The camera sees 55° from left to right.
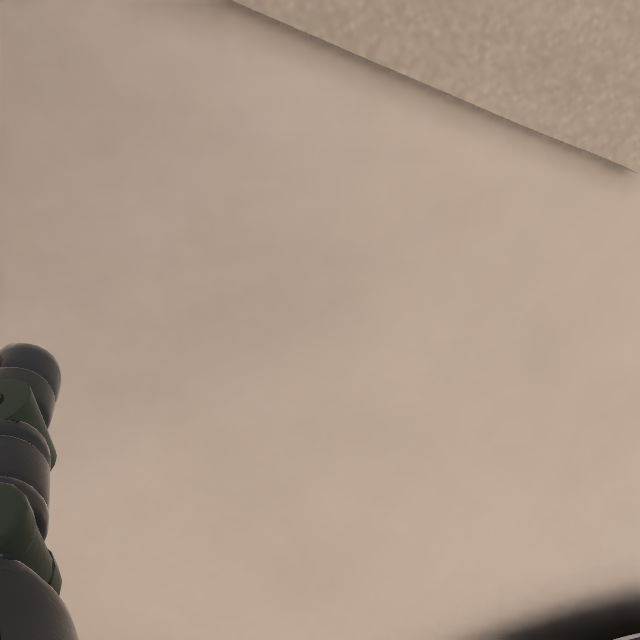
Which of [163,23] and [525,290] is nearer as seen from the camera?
[163,23]

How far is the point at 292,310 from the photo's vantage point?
0.591ft

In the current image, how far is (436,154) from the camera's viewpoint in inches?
6.53

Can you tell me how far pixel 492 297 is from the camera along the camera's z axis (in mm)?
190

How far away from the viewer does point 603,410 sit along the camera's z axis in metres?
0.221

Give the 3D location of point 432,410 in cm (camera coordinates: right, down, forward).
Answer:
(3.8, 3.1, 20.7)

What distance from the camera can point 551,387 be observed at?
0.211 meters

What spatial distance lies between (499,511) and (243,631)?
0.112 metres

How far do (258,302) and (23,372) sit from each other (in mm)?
95

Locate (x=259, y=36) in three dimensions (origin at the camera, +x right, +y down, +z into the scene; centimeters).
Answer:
(-1.4, -6.7, 14.5)

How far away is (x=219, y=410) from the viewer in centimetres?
19.2

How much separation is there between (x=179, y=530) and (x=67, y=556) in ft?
0.127

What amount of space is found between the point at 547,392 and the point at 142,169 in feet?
0.495

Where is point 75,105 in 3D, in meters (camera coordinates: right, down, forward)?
(-0.058, -0.051, 0.145)

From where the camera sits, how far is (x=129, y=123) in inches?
5.86

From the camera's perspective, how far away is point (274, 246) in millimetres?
170

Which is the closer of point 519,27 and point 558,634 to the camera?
point 519,27

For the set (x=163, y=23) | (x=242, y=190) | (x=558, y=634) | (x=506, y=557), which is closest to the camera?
(x=163, y=23)

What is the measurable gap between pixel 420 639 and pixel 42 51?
0.260 m

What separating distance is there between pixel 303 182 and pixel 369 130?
0.072ft

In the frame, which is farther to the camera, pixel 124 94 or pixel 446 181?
pixel 446 181

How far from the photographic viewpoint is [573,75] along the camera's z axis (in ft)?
0.518

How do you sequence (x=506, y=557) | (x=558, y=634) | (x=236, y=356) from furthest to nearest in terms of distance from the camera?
(x=558, y=634), (x=506, y=557), (x=236, y=356)
